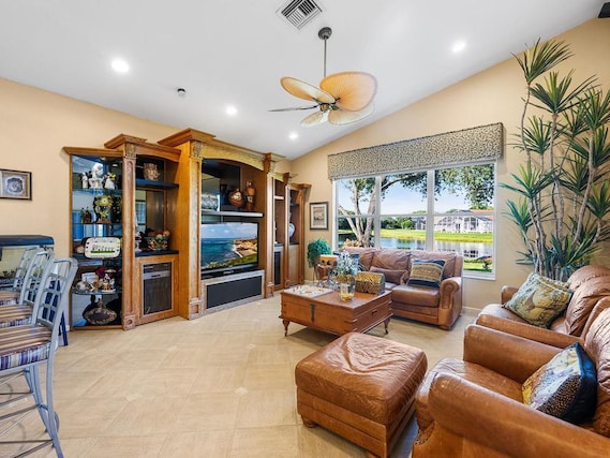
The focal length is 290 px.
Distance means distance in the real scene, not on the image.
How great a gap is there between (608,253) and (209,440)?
4454 millimetres

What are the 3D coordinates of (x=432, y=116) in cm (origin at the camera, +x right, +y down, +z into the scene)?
(200, -176, 454)

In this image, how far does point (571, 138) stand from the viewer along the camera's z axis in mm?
3173

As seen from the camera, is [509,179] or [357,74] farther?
[509,179]

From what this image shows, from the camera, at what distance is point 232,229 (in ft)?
15.0

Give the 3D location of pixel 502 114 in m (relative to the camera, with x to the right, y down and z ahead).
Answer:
(2.69, -1.56, 3.97)

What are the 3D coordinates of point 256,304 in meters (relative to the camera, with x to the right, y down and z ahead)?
(-0.78, 1.21, 4.61)

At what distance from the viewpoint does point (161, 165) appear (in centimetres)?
422

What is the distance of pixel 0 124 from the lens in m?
2.96

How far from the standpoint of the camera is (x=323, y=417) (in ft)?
5.71

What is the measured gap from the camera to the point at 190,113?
401cm

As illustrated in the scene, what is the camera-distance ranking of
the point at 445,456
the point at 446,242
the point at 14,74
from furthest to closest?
the point at 446,242 → the point at 14,74 → the point at 445,456

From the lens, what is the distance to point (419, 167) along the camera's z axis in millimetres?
4655

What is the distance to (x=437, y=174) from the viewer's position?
15.4 feet

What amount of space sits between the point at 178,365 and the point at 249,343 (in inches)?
28.9

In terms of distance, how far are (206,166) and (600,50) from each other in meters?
5.36

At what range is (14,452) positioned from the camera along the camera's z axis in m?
1.61

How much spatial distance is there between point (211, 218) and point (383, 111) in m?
3.35

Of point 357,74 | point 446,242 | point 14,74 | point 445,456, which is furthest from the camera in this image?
point 446,242

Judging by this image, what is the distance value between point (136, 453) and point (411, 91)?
16.5 ft

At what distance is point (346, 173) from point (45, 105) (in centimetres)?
437

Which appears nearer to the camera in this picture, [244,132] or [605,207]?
[605,207]

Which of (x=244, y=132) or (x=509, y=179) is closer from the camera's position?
(x=509, y=179)
